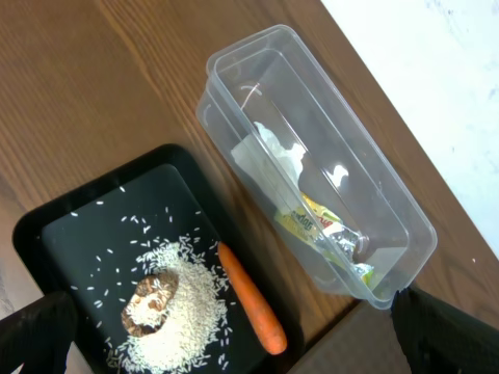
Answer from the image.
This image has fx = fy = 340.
the black tray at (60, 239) left/right of gripper: Left.
the carrot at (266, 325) lateral side relative to the gripper: Right.
estimated depth of the carrot: 36.8 centimetres.
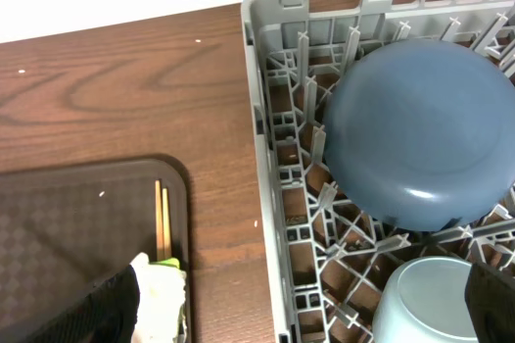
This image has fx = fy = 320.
the dark blue bowl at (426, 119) left/right of gripper: Right.
estimated depth of the dark blue bowl: 28.1 centimetres.
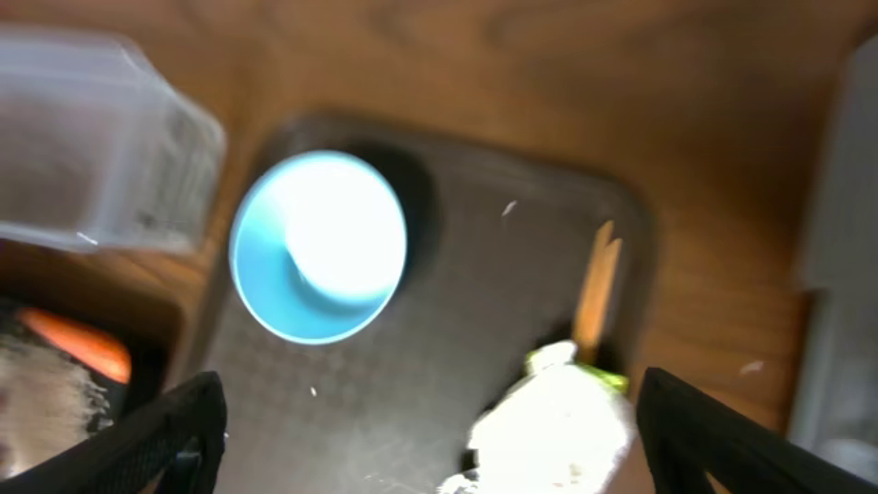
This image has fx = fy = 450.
the small pale blue bowl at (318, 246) left/right of gripper: Left.
estimated depth of the small pale blue bowl: 33.1 centimetres.
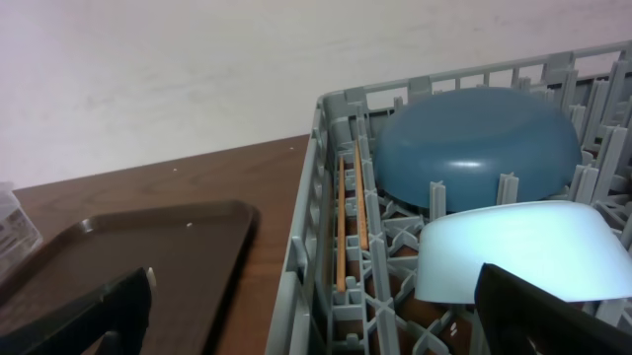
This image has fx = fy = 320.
the dark blue bowl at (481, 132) left/right of gripper: Right.
estimated depth of the dark blue bowl: 28.7 centimetres.
